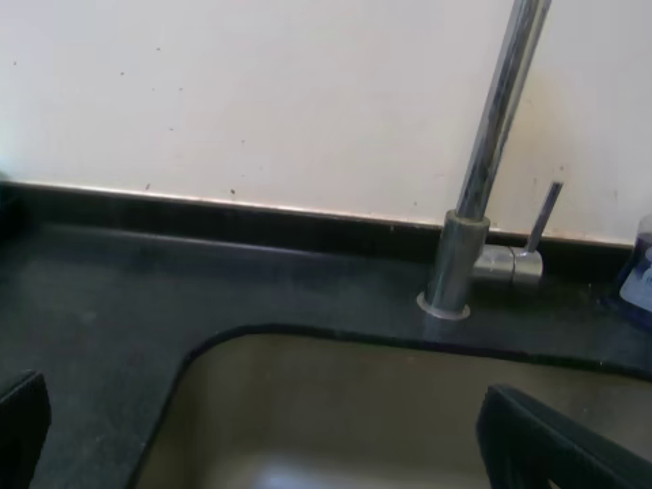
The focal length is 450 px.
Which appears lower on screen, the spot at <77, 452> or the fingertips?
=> the spot at <77, 452>
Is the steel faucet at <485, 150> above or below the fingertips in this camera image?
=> above
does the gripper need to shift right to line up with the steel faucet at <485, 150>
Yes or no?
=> yes
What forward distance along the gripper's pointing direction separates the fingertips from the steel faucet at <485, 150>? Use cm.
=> 27.5 cm
